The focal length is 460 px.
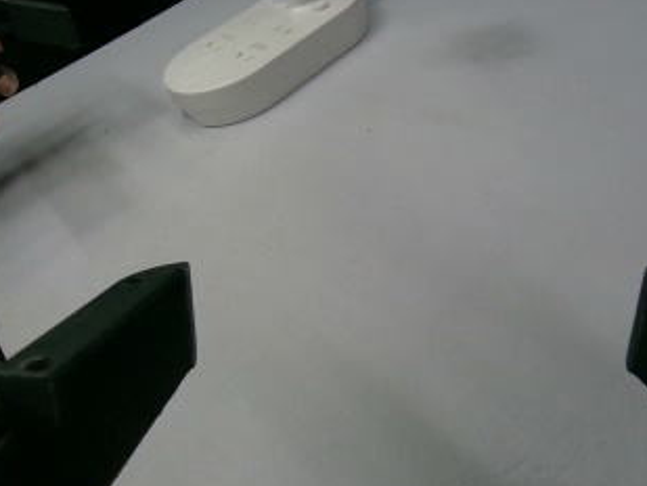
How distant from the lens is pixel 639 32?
265 millimetres

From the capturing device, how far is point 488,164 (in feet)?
0.772

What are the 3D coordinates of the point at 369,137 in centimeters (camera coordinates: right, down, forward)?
(2.9, -6.6, 28.2)

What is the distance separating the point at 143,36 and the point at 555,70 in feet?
1.444

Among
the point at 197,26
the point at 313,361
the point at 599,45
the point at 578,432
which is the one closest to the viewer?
the point at 578,432

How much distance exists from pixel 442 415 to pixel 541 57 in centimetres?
23.6

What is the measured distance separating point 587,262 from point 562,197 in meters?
0.039

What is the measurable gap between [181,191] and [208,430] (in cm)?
16.6

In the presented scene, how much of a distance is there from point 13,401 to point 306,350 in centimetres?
14.5

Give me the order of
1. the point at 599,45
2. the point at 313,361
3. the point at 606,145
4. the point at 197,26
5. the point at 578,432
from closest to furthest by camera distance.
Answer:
the point at 578,432
the point at 313,361
the point at 606,145
the point at 599,45
the point at 197,26

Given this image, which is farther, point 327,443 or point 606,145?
point 606,145

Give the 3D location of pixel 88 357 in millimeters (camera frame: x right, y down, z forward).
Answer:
(-33, 16, 66)

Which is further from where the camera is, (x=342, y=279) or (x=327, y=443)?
(x=342, y=279)

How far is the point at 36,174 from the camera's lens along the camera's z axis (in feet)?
1.248

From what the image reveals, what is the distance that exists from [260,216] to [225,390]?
0.337ft

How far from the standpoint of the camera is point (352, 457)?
165 millimetres

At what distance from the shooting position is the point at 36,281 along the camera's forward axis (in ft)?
0.958

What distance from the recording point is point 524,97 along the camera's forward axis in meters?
0.260

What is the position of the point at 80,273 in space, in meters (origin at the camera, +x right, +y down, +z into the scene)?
(-0.144, 0.018, 0.284)

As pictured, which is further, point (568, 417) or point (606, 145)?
point (606, 145)

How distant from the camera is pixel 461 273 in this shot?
7.82 inches

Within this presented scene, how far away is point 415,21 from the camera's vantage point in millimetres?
359

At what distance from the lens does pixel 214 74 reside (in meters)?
0.331
